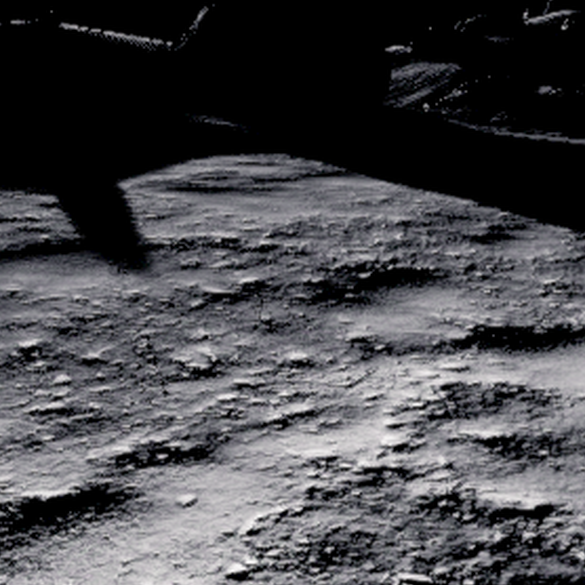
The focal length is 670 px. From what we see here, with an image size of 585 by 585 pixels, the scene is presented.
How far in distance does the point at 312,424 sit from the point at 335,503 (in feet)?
1.79

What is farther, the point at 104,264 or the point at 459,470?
the point at 104,264

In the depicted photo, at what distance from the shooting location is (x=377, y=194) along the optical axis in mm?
6626

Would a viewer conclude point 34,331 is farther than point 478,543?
Yes

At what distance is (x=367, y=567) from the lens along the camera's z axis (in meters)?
1.40

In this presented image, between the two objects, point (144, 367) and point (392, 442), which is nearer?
point (392, 442)

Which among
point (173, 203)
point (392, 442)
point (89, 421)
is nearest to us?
point (392, 442)

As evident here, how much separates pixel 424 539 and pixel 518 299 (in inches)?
97.0

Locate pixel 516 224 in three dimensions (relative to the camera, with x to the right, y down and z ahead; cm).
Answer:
(179, -52, 555)

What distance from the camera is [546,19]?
70612 millimetres

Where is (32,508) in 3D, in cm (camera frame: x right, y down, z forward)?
(-67, 56, 167)

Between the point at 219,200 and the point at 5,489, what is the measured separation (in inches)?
179

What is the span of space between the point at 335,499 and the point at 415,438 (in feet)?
1.57

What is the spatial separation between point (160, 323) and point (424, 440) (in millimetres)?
1659

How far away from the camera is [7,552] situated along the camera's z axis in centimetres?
146

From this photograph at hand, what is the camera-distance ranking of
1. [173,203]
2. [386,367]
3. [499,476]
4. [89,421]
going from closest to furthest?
[499,476]
[89,421]
[386,367]
[173,203]

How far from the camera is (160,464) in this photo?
191 centimetres

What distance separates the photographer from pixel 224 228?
202 inches

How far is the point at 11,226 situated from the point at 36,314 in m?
1.89

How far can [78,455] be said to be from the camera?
2.00 m

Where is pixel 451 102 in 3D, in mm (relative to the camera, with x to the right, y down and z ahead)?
(13004, -15350, 57806)

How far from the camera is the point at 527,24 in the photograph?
71.6m

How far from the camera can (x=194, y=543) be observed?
147 cm
